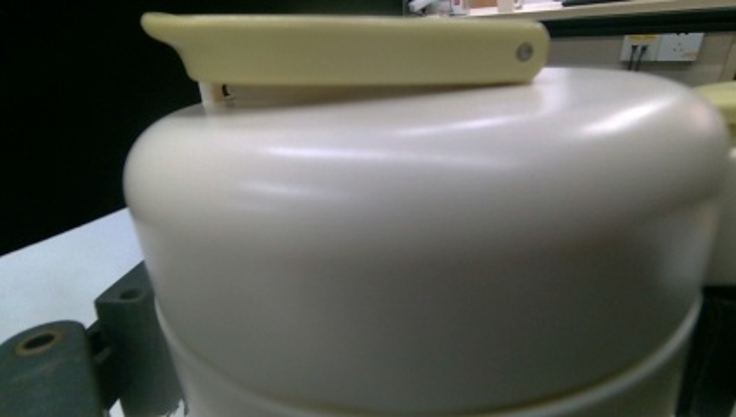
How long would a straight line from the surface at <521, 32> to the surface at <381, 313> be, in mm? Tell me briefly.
I get 47 mm.

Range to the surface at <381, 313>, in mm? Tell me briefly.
It's about 47 mm away.

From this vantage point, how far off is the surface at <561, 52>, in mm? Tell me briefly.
1113 mm, roughly.

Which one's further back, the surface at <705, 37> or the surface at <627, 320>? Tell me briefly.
It's the surface at <705, 37>.

